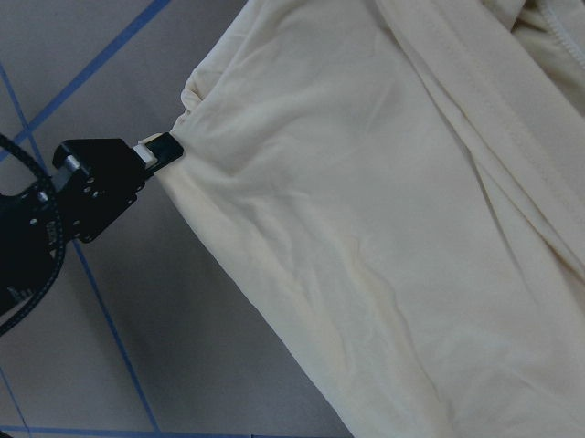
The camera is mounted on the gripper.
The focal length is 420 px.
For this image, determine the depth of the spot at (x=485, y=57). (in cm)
22.6
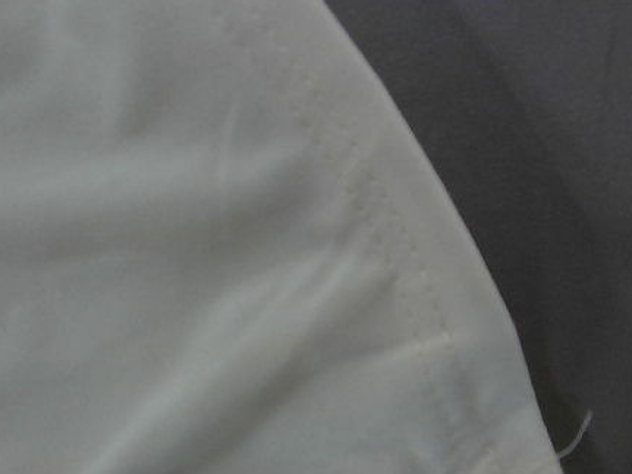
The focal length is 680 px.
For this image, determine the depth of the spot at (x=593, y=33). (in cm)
14.3
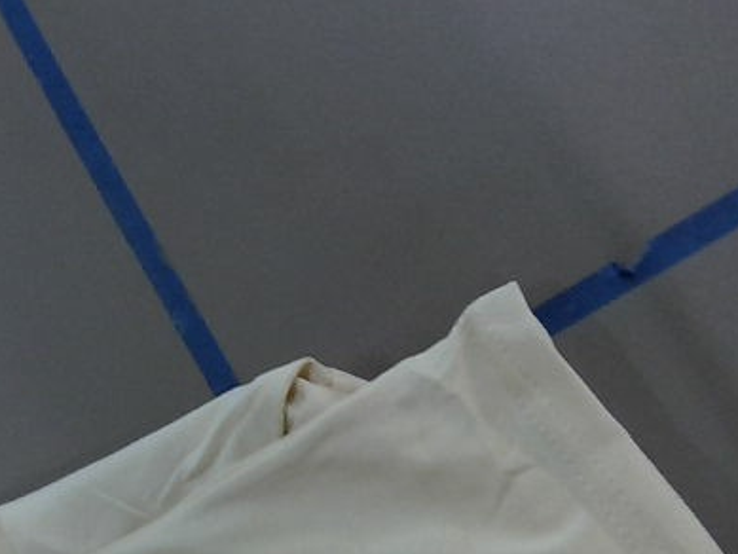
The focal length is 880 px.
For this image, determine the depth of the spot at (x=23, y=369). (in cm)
30.7
